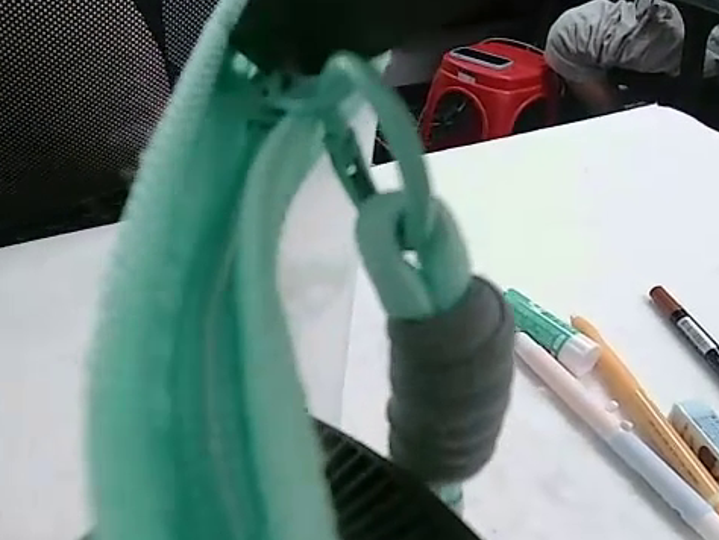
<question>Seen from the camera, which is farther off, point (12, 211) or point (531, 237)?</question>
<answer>point (12, 211)</answer>
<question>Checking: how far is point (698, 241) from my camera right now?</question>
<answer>51.7 centimeters</answer>
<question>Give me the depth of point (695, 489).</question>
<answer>32.1 centimeters</answer>
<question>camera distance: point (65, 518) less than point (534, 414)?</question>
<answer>yes</answer>
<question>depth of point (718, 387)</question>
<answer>38.5 centimeters</answer>
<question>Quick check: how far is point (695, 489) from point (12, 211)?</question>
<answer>62.5 centimeters</answer>
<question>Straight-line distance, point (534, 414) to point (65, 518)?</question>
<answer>23.1 centimeters</answer>
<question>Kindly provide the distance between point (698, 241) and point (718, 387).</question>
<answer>16.5 centimeters</answer>
